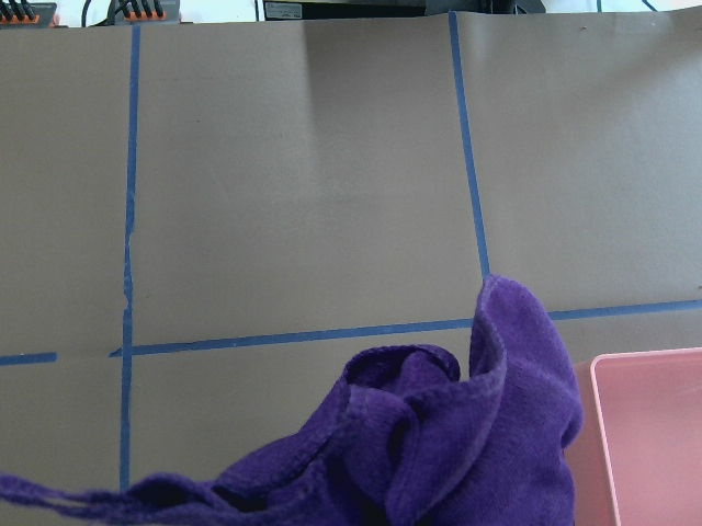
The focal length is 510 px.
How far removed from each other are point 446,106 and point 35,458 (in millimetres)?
605

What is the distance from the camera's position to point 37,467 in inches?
20.09

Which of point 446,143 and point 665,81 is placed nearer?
point 446,143

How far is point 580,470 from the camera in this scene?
0.51 m

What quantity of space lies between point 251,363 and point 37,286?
24.8 centimetres

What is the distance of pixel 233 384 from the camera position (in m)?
0.54

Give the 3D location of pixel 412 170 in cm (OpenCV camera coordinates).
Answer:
(7.4, -11.0, 61.5)

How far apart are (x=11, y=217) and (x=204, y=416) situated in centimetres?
31.4

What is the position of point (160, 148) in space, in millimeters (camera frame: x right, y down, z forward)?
(-226, -134, 599)

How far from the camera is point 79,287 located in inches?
21.86

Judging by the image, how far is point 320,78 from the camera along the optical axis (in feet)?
2.08

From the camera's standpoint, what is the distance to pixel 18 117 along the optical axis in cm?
59.6

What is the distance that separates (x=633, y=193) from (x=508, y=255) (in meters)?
0.18

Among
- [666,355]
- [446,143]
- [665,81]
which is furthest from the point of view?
[665,81]

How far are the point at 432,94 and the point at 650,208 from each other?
11.98 inches

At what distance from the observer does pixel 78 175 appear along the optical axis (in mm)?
585

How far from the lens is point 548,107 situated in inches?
25.46

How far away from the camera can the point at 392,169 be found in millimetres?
614

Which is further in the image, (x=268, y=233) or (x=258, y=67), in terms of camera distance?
(x=258, y=67)

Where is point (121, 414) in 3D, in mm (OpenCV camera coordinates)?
(-241, 160, 528)

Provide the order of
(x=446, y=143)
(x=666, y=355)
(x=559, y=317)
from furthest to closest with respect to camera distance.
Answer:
(x=446, y=143), (x=559, y=317), (x=666, y=355)

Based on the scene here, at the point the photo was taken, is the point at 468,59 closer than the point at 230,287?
No

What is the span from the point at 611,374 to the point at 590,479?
0.441 feet
